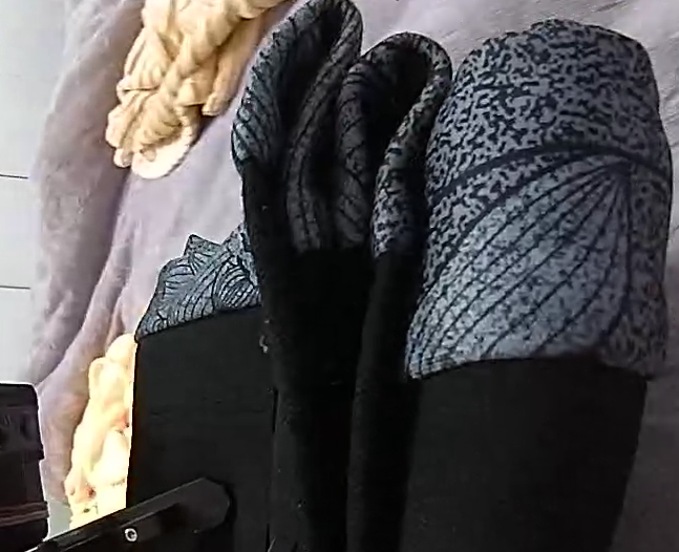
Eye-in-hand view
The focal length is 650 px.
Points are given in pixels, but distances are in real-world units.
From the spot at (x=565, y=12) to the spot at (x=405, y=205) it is 14.8cm.
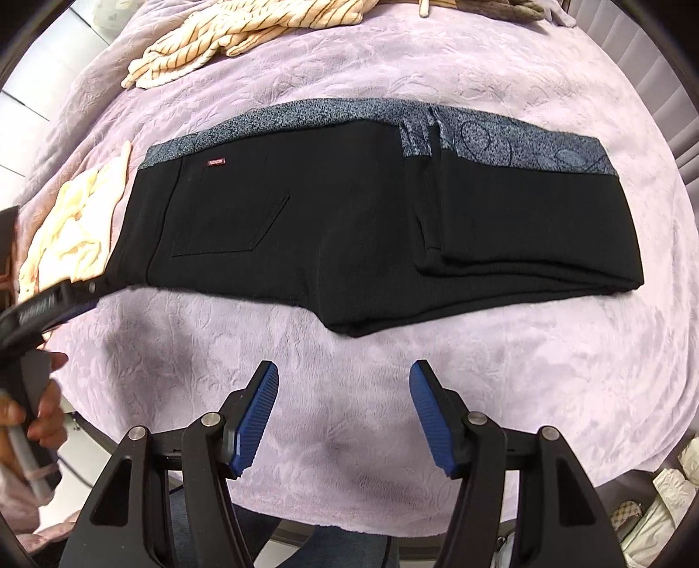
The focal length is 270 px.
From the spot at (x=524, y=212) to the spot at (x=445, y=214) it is 7.2cm.
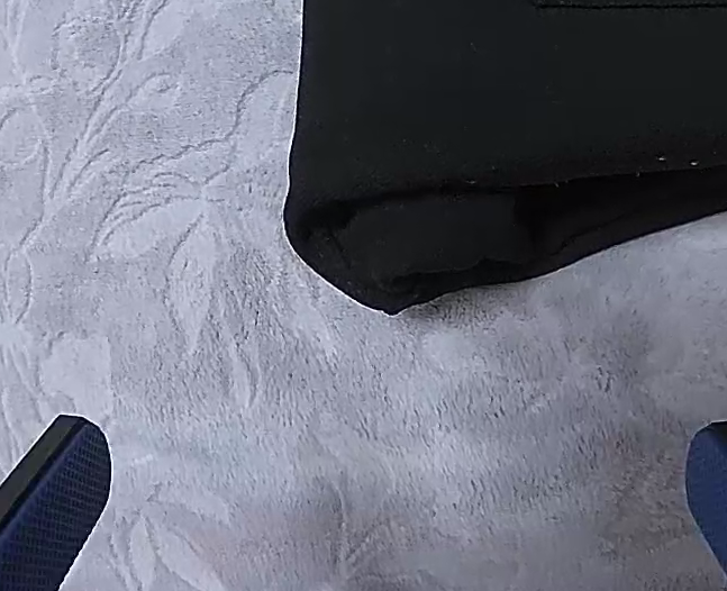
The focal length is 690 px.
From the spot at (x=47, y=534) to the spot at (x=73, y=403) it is 14.4cm.
